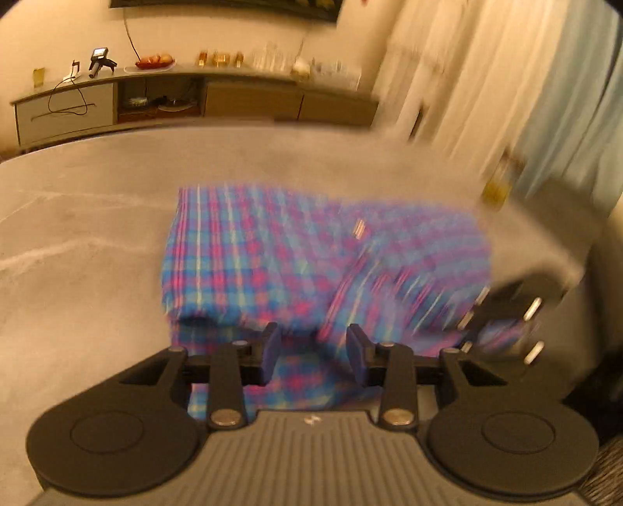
**Point <203, 33> and point <379, 156>: which is further from the camera?**
point <203, 33>

**how far between point <203, 33> and the long sideboard at <156, 97>**
~50.3 cm

**In this picture, how far from the camera is point <120, 189>?**
~31.0 cm

